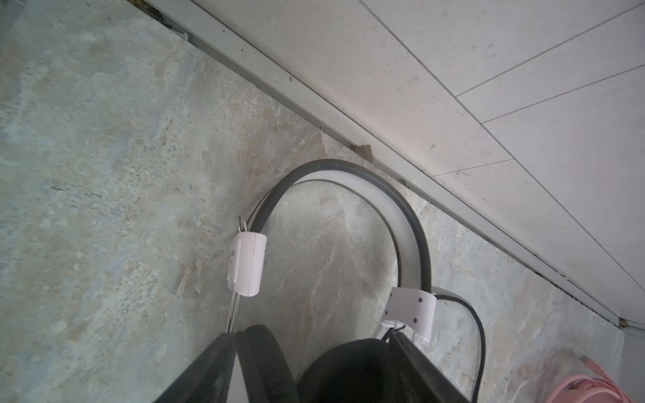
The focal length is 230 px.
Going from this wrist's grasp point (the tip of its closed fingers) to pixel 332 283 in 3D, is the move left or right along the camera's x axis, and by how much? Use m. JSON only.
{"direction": "right", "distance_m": 0.020}

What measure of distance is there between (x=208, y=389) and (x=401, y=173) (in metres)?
0.250

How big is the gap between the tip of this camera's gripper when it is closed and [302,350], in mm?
122

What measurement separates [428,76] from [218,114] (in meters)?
0.162

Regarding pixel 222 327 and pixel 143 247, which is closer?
pixel 143 247

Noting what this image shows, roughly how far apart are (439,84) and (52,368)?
0.312 meters

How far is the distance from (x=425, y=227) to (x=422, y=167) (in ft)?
0.232

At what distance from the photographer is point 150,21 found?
0.503 ft

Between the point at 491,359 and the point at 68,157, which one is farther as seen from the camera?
the point at 491,359

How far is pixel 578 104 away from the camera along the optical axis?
0.151 metres

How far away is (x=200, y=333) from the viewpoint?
6.52 inches

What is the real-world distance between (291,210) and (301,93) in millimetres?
103

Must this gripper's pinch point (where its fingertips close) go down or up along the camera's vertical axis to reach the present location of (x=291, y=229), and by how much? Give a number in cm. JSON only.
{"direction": "up", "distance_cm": 3.9}

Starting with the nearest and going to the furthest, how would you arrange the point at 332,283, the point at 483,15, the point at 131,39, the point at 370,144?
1. the point at 483,15
2. the point at 131,39
3. the point at 332,283
4. the point at 370,144

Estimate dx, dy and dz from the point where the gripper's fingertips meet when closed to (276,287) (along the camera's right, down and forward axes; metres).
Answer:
(-0.029, 0.007, 0.095)

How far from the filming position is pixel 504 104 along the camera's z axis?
16.9 cm

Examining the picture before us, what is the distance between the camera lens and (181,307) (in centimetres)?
16.1

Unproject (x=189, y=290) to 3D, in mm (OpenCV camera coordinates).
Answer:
(-88, 51, 163)

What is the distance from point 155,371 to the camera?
0.506 feet

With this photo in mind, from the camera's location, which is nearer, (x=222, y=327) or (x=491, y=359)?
(x=222, y=327)

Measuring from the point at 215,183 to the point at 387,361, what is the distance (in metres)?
0.201

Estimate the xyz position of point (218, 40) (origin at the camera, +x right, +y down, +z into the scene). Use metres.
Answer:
(-0.075, -0.131, 0.182)

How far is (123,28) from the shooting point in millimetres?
147

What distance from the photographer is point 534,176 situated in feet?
0.754

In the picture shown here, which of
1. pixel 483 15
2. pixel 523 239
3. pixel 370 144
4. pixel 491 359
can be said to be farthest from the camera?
pixel 523 239

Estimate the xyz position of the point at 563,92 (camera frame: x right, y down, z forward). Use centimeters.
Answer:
(16.5, -7.5, 14.7)

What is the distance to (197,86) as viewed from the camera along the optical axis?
165mm
